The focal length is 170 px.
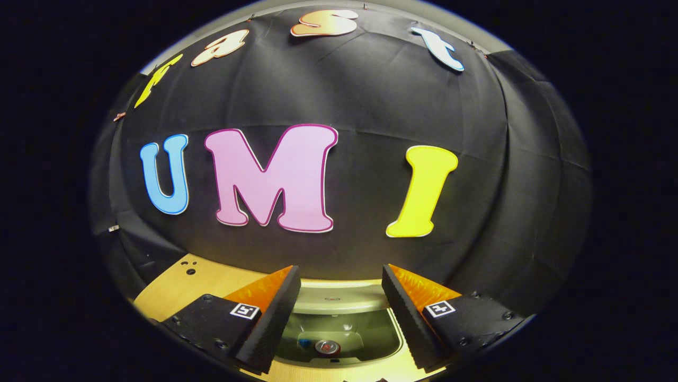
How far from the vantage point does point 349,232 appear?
17.91 inches

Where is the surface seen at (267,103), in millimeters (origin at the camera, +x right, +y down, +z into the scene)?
(-167, -247, 317)

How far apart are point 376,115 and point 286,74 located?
0.249m

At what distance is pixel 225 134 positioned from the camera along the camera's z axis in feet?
1.086

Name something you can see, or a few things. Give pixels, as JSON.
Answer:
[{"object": "bin", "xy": [394, 344]}, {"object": "lid", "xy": [333, 298]}]

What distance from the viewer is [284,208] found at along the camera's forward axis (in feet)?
1.376

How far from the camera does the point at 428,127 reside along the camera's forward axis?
344 mm

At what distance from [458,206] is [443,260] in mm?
261

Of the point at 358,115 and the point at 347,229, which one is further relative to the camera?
the point at 347,229

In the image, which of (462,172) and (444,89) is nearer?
(444,89)

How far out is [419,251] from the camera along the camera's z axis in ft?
1.616

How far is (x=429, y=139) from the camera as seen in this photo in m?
0.355

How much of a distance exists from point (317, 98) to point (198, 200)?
0.474 meters

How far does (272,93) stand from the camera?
12.13 inches

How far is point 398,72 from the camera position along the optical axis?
11.49 inches

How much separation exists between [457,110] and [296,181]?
48.9 cm

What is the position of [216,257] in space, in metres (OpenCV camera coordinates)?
(-0.520, 0.294, 0.542)
